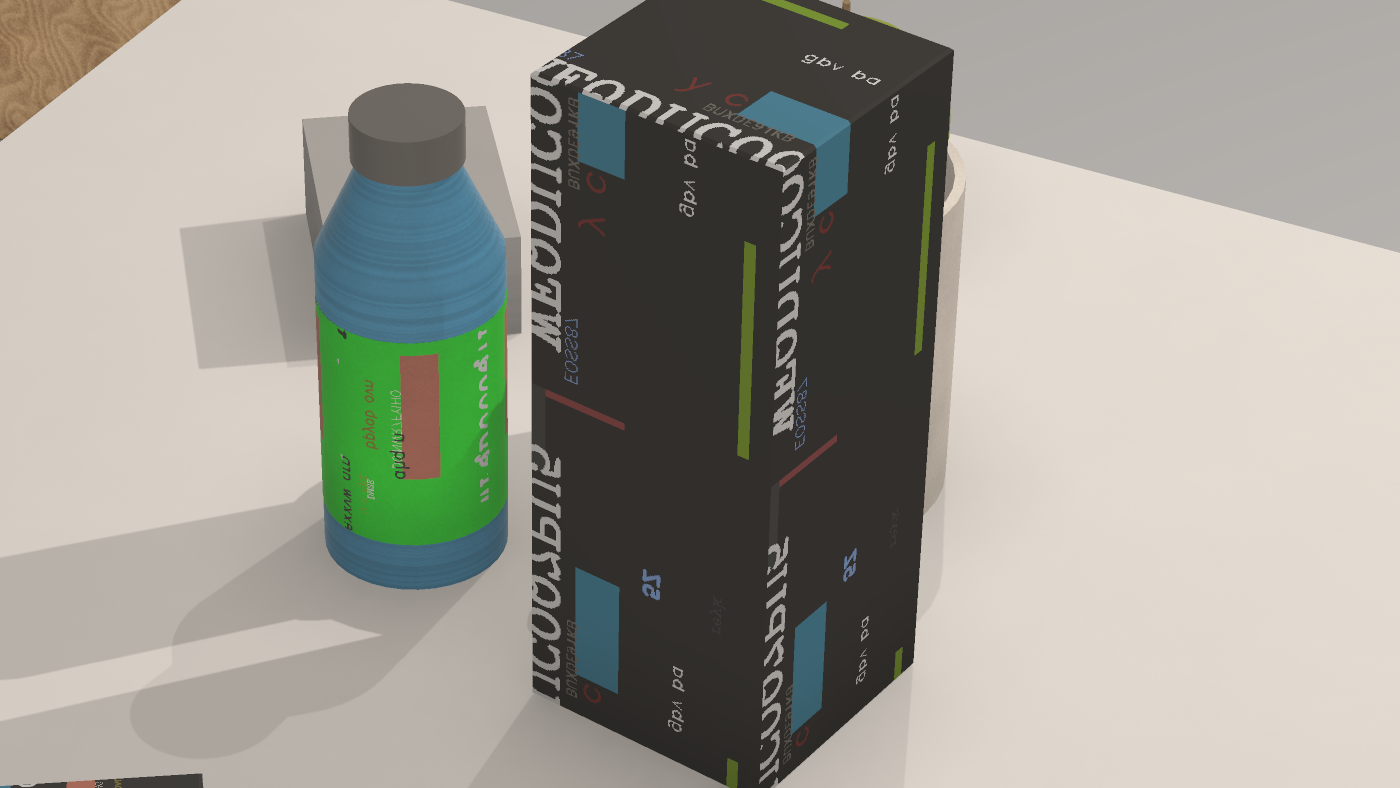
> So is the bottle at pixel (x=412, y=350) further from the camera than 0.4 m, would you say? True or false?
true
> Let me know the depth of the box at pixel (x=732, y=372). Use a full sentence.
The estimated depth of the box at pixel (x=732, y=372) from the camera is 0.929 m.
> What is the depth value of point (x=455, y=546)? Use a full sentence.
Looking through the camera, point (x=455, y=546) is about 1.061 m away.
